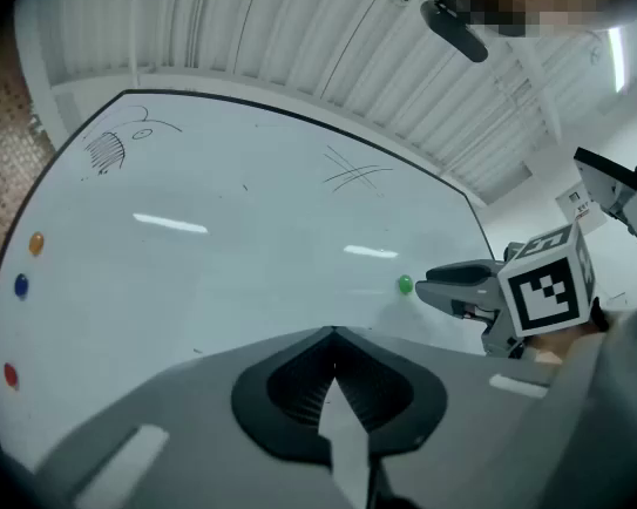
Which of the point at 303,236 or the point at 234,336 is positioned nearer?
the point at 234,336

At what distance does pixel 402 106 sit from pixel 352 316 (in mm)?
2009

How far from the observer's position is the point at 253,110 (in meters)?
0.299

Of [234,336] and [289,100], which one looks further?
[289,100]

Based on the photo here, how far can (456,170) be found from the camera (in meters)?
1.848

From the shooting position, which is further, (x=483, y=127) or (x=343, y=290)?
(x=483, y=127)

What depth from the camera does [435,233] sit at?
13.85 inches

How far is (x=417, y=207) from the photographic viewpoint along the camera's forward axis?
36.6 centimetres

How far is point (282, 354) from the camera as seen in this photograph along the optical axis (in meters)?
0.076

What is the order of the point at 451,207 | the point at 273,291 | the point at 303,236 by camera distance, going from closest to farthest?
1. the point at 273,291
2. the point at 303,236
3. the point at 451,207

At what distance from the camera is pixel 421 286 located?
213 mm

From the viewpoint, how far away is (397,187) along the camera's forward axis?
0.365m

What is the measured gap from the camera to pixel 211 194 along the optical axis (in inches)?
8.01

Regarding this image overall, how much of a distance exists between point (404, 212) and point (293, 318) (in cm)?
29.6

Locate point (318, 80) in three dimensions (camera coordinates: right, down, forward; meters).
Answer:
(-0.036, -1.474, 1.117)

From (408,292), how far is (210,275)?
0.267 meters

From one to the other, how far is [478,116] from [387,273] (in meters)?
2.356

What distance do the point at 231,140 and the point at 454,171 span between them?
2750 millimetres

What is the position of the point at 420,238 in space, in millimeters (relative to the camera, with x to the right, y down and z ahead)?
(205, -31, 321)

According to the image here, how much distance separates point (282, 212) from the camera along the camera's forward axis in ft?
0.758

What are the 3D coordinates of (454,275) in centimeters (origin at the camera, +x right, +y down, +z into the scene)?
(18.9, 3.1, 20.6)

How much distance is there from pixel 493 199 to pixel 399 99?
8.472ft

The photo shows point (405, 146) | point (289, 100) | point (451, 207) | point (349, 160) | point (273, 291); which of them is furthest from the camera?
point (405, 146)
